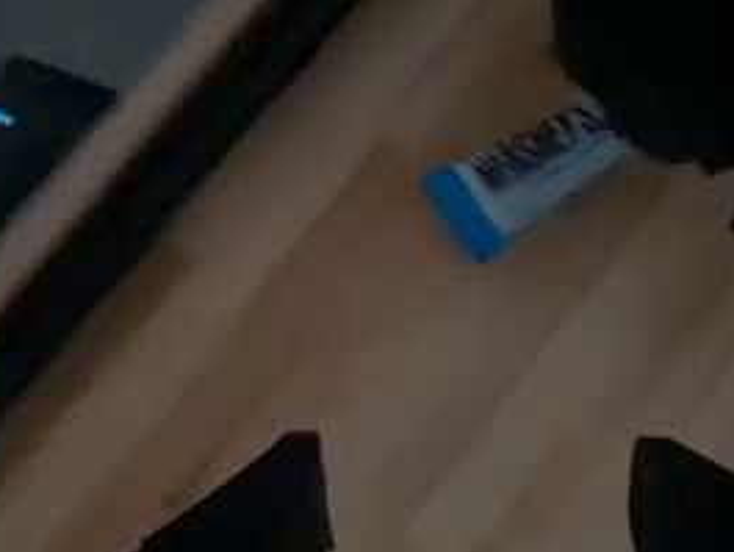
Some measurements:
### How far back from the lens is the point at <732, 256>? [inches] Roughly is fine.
12 inches

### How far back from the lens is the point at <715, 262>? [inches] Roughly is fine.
12 inches

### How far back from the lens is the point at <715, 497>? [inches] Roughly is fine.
3 inches

